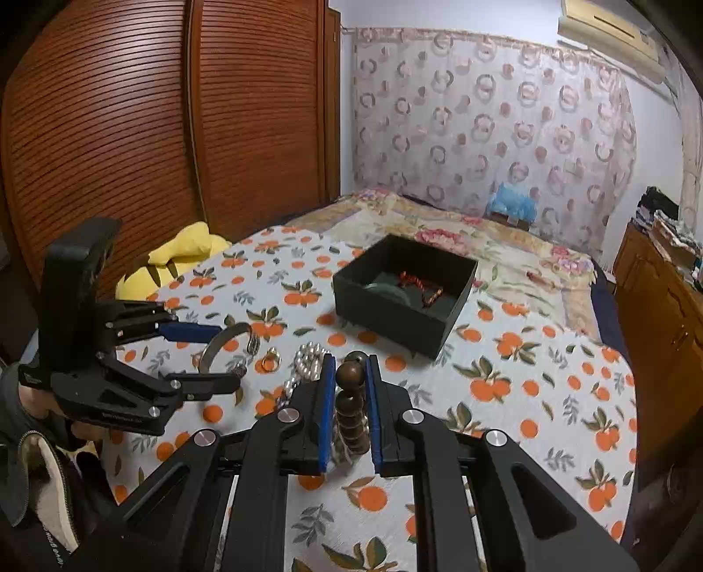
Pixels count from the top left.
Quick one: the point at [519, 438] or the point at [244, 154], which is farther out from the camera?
The point at [244, 154].
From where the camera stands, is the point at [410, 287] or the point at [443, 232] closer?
The point at [410, 287].
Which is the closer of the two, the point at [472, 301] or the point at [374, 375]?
The point at [374, 375].
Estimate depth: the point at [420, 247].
Approx. 344 millimeters.
